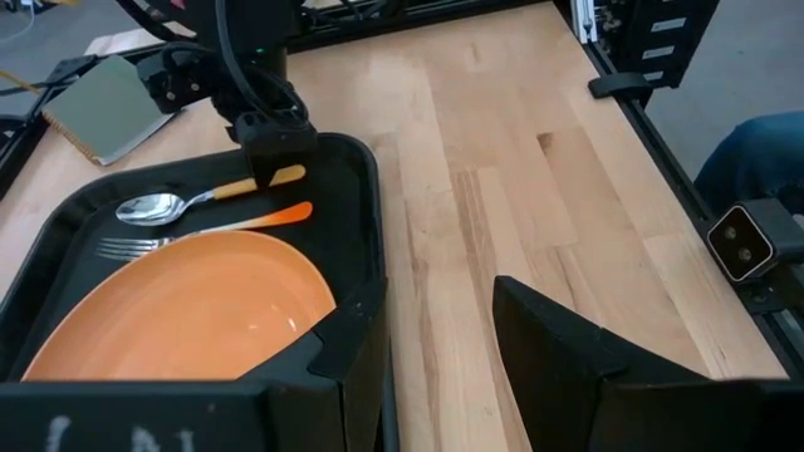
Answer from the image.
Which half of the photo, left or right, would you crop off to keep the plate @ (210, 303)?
right
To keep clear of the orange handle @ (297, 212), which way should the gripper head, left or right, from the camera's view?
right
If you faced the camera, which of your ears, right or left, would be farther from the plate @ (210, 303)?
left
